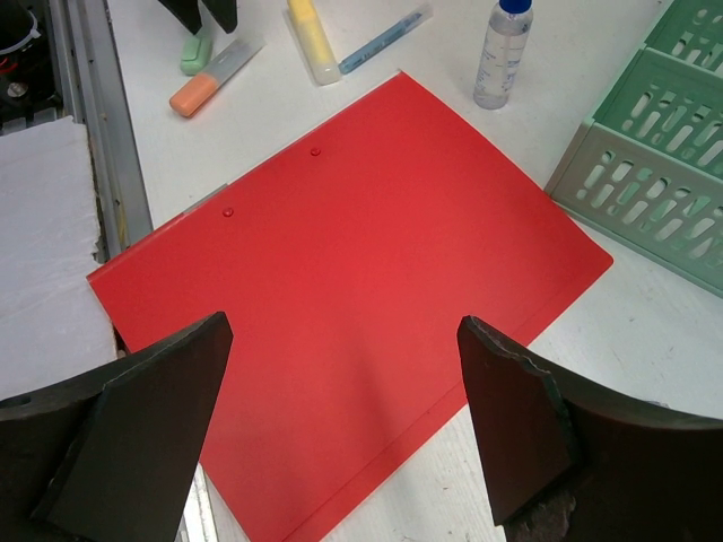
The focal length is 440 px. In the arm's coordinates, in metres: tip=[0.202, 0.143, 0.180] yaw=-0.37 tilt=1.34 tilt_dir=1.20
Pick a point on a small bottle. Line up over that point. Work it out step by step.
Small bottle: pixel (511, 19)
Spot straight below the gripper: (359, 406)
Gap right in the image ≈ 0.112 m
Gap up in the image ≈ 0.258 m
Image right, in the arm's axes = (cos(yaw), sin(yaw)) = (cos(-0.37), sin(-0.37)) = (0.932, -0.362)
Image up, in the arm's axes = (-sin(yaw), cos(yaw)) = (0.362, 0.932)
Move = gap right × image right + gap up × image up = 0.112 × (0.932, -0.362) + 0.258 × (0.362, 0.932) = (0.198, 0.200) m
New position = tip + move = (0.202, 0.143) + (0.198, 0.200) = (0.400, 0.343) m
Length of the move = √(0.198² + 0.200²) = 0.281 m
Lined up before moving (within 0.02 m)? 0.281 ≥ 0.02, so no
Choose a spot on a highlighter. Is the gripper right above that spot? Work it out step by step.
Highlighter: pixel (229, 61)
Spot straight below the gripper: (359, 406)
Gap right in the image ≈ -0.128 m
Gap up in the image ≈ 0.326 m
Image right, in the arm's axes = (cos(yaw), sin(yaw)) = (cos(-0.37), sin(-0.37)) = (0.932, -0.362)
Image up, in the arm's axes = (-sin(yaw), cos(yaw)) = (0.362, 0.932)
Move = gap right × image right + gap up × image up = -0.128 × (0.932, -0.362) + 0.326 × (0.362, 0.932) = (-0.001, 0.350) m
New position = tip + move = (0.202, 0.143) + (-0.001, 0.350) = (0.201, 0.493) m
Length of the move = √((-0.001)² + 0.350²) = 0.350 m
Lined up (within 0.02 m)? 0.350 ≥ 0.02, so no
